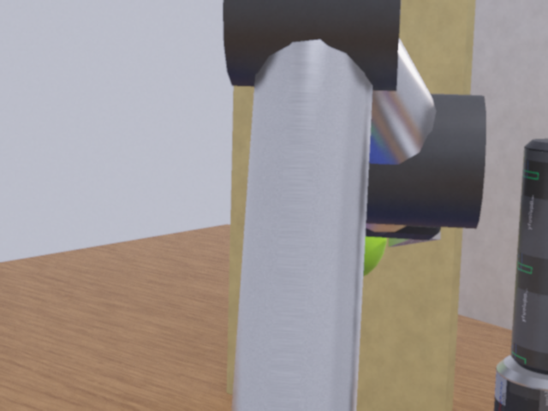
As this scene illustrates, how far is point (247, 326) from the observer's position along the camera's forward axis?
45.8cm

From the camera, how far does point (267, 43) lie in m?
0.472

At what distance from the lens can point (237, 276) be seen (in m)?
3.282

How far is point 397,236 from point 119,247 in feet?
17.517

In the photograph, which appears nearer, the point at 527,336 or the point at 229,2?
the point at 229,2

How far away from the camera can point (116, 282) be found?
4.984 m

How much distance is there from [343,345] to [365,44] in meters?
0.144

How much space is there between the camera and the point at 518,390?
558 mm

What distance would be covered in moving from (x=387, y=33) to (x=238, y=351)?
0.550 feet

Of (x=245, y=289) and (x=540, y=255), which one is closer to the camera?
(x=245, y=289)

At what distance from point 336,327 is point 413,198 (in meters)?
0.121

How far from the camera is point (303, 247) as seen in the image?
1.482ft

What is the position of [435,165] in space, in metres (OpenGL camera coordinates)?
(0.089, 0.022, -0.534)

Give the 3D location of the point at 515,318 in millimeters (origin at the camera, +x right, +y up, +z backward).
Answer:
(143, -67, -574)

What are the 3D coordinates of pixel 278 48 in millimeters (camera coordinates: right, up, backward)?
(2, 77, -473)

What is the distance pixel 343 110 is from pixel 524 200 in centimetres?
15.3

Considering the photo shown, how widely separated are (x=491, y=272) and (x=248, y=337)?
13.273 feet

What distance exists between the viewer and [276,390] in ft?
1.452

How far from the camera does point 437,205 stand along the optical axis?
54.5cm

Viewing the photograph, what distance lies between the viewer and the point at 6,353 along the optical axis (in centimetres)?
375.6
